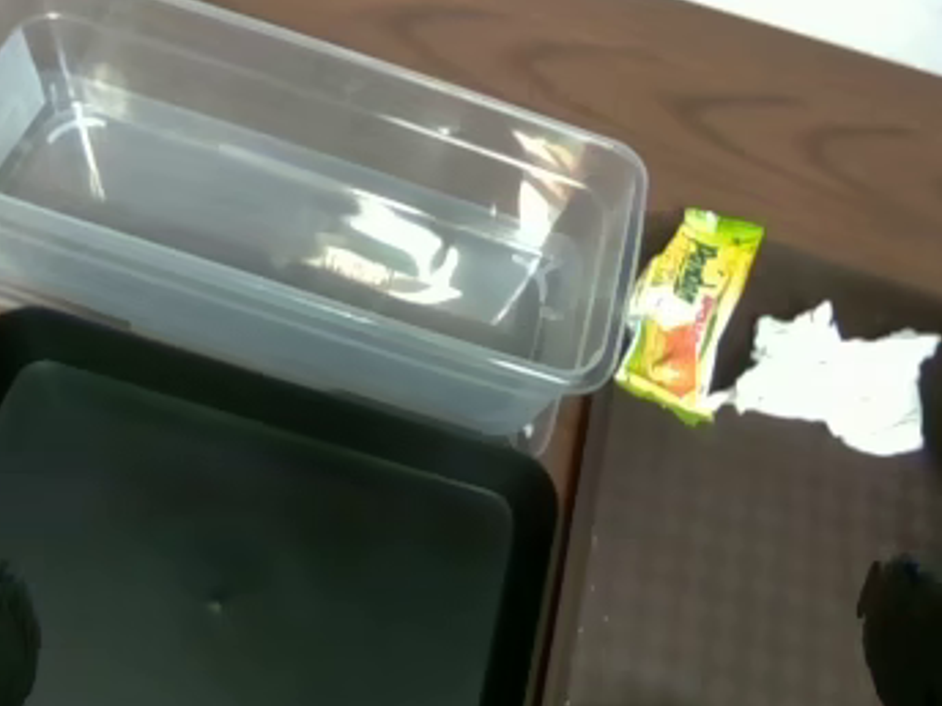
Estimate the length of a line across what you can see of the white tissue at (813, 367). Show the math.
Actual span: about 9.0 cm
Endpoints: (755, 349), (917, 399)
Apparent span = sqrt((917 - 755)^2 + (399 - 349)^2) = 170 px
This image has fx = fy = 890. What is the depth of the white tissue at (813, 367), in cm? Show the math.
Depth = focal length * actual span / apparent span = 890 * 9.0 / 170 = 47.1 cm
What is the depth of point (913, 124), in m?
0.620
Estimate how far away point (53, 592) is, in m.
0.375
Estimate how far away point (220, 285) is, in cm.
35.4
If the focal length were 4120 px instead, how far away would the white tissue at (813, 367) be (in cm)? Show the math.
Depth = focal length * actual span / apparent span = 4120 * 9.0 / 170 = 218.1 cm
